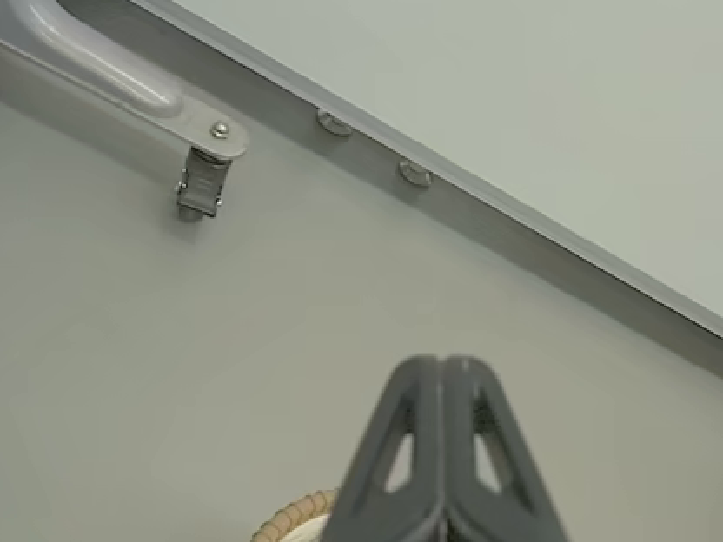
### How far away does pixel (200, 264) sit from the point where this was shot? I need it in m. Use a full sentence.
The distance between the lens and pixel (200, 264) is 0.675 metres.

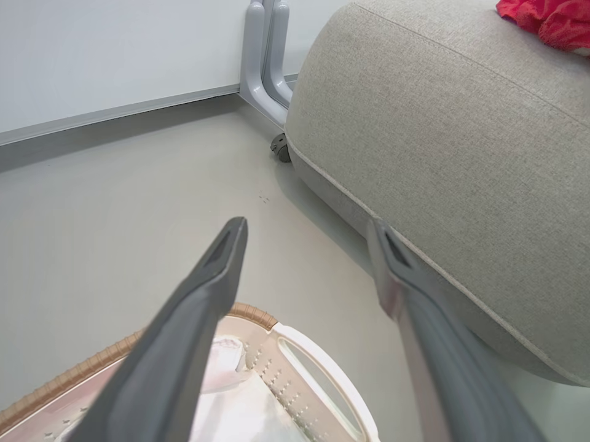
### How far away does the seat at (519, 185) sit from the point where this was shot? I need it in m. Use a full sentence.
The distance between the lens and the seat at (519, 185) is 0.281 metres.

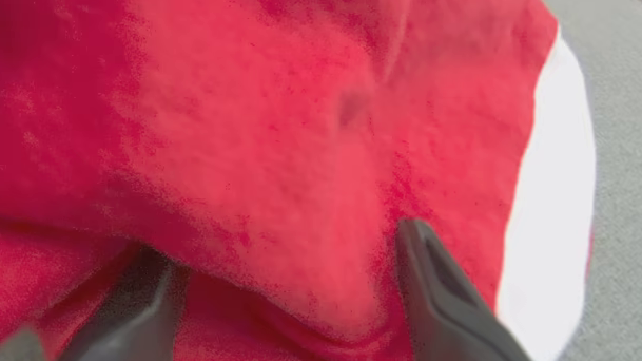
### How far away does pixel (623, 56) sit from the point where this was shot? I need it in m. Use a full sentence.
The distance between the lens and pixel (623, 56) is 0.473 metres.

